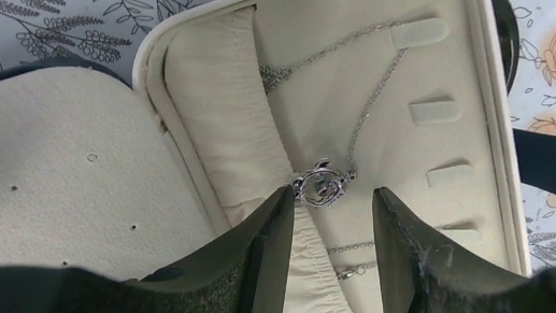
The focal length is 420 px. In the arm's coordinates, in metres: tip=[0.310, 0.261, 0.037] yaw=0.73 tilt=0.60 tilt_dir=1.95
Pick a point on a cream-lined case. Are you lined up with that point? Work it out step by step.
Cream-lined case: at (433, 143)
Spot straight below the gripper: (332, 192)
Error right in the image ≈ 0.035 m
Error up in the image ≈ 0.018 m
Image right, in the arm's axes = (cos(yaw), sin(yaw)) = (cos(0.73), sin(0.73)) = (0.745, 0.667)
Image up, in the arm's axes = (-sin(yaw), cos(yaw)) = (-0.667, 0.745)
Move = error right · image right + error up · image up = 0.035 · (0.745, 0.667) + 0.018 · (-0.667, 0.745) = (0.014, 0.037) m
Target = tip + move = (0.310, 0.261) + (0.014, 0.037) = (0.324, 0.298) m
Distance to move = √(0.014² + 0.037²) = 0.040 m
Lined up (within 0.02 m)? 0.040 ≥ 0.02, so no
